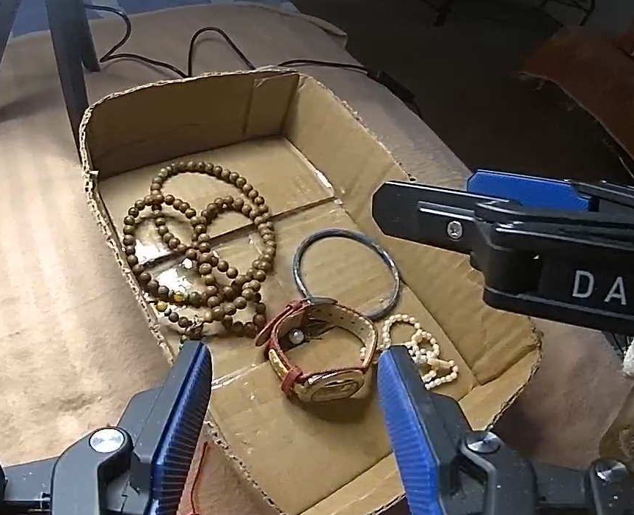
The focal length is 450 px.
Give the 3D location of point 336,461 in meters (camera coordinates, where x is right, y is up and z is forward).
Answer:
(0.011, -0.104, 0.213)

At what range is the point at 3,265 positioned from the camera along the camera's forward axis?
0.222 m

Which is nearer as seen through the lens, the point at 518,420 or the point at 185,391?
the point at 185,391

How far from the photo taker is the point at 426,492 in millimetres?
73

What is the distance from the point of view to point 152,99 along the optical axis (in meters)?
0.258

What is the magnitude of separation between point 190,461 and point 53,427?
0.144m

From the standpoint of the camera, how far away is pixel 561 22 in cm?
237.0

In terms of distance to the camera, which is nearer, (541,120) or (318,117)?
(318,117)

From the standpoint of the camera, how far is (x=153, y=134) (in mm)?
279

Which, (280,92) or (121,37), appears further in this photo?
(121,37)

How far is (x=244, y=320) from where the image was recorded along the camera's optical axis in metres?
0.249

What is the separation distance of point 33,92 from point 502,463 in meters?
0.408

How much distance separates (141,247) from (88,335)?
0.061 metres

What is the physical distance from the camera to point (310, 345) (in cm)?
24.8

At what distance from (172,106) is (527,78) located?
1.535 metres

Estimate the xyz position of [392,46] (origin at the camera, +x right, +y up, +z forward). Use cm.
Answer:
(24.5, 65.5, 128.9)

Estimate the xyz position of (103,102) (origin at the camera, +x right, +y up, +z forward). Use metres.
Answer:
(-0.125, 0.091, 0.234)

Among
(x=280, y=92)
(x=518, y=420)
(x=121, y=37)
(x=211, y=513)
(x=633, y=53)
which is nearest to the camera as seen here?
(x=211, y=513)

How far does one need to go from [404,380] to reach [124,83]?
0.360 m

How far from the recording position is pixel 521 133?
1.188 metres

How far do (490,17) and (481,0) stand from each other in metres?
0.259

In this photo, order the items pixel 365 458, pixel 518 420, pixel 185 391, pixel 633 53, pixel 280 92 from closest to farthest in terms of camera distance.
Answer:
pixel 185 391, pixel 365 458, pixel 518 420, pixel 280 92, pixel 633 53

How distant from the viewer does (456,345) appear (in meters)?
0.274
